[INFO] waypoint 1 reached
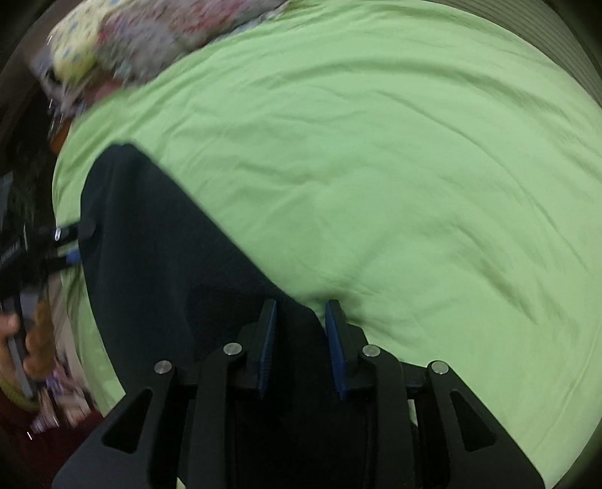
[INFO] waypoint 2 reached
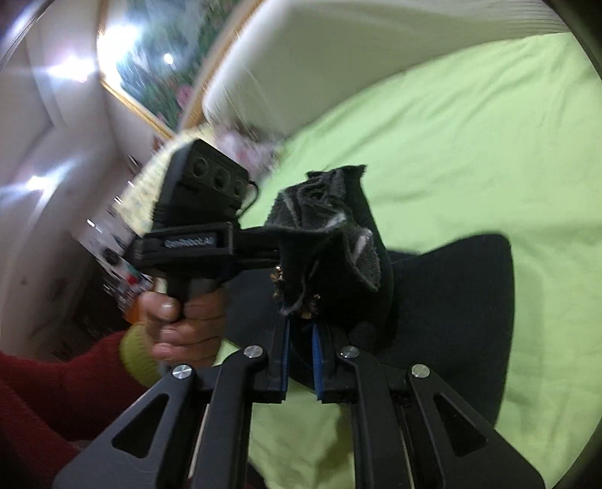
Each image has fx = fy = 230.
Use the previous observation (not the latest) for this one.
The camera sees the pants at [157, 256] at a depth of 148 mm.
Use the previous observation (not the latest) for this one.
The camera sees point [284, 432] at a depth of 90 mm.
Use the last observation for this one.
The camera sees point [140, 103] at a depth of 1058 mm.
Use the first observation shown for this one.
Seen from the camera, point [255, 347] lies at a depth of 77 mm.
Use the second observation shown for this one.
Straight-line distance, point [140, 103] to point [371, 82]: 1558 mm.
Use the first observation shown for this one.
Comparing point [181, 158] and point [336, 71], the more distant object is point [181, 158].
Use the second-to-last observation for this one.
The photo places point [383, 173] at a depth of 115 mm.
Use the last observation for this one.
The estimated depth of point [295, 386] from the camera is 183 mm.
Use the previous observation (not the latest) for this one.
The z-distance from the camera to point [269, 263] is 125 mm.
